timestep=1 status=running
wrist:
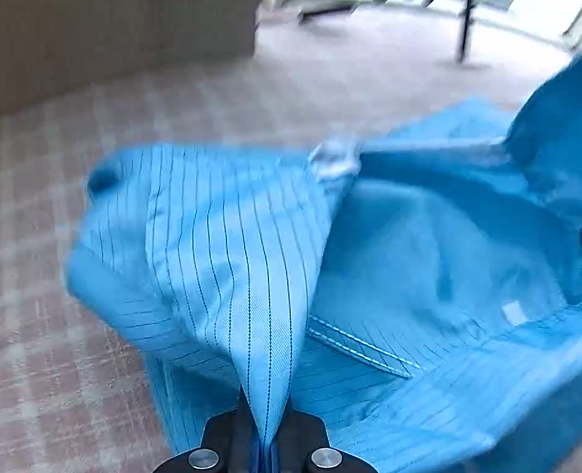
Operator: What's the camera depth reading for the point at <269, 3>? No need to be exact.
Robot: The distance from the camera to the point at <269, 3> comes out to 454mm.
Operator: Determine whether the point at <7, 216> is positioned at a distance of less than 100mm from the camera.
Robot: No.
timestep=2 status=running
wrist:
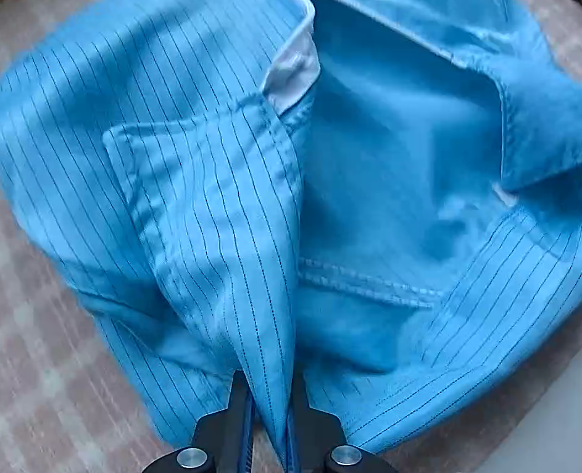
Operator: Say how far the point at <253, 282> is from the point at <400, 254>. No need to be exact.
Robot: The Euclidean distance from the point at <253, 282> to the point at <400, 254> measures 60mm.
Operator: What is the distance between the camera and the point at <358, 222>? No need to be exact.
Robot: Looking through the camera, the point at <358, 222> is about 129mm away.
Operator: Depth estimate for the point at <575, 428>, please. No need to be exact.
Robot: From the viewpoint of this photo, the point at <575, 428> is 121mm away.
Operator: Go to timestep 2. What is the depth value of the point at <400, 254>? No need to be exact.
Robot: The distance from the camera to the point at <400, 254> is 129mm.
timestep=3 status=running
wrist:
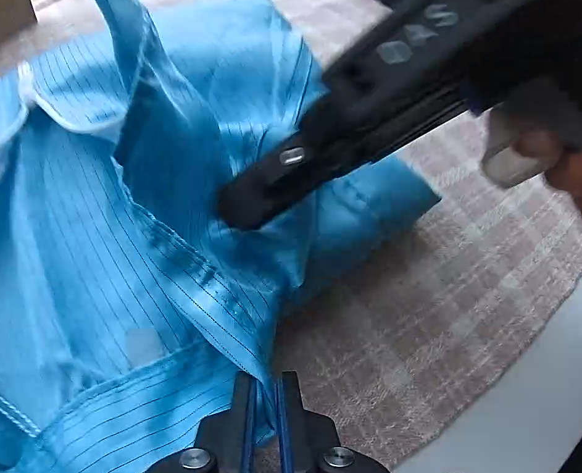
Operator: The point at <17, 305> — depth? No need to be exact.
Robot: Judging by eye, the point at <17, 305> is 129mm from the camera.
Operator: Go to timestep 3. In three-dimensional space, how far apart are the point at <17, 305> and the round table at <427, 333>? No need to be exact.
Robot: A string stretched from the point at <17, 305> to the round table at <427, 333> would measure 185mm.
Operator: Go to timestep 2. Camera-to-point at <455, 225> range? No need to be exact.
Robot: The range from the camera to the point at <455, 225> is 135mm.
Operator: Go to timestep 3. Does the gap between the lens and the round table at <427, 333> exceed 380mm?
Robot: No.
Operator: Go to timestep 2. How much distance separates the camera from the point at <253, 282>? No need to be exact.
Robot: Seen from the camera, the point at <253, 282> lies at a depth of 93mm.
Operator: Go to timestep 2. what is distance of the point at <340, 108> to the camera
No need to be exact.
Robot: The point at <340, 108> is at a depth of 135mm.
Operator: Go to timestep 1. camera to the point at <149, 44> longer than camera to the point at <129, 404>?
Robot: Yes.
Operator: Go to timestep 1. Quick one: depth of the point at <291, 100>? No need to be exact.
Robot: The point at <291, 100> has a depth from the camera of 345mm.
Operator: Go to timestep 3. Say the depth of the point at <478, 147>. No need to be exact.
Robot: Looking through the camera, the point at <478, 147> is about 232mm away.
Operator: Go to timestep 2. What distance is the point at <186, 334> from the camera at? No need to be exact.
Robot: Seen from the camera, the point at <186, 334> lies at a depth of 110mm.
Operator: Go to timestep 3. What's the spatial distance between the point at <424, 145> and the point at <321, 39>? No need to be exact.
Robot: The point at <424, 145> and the point at <321, 39> are 133mm apart.
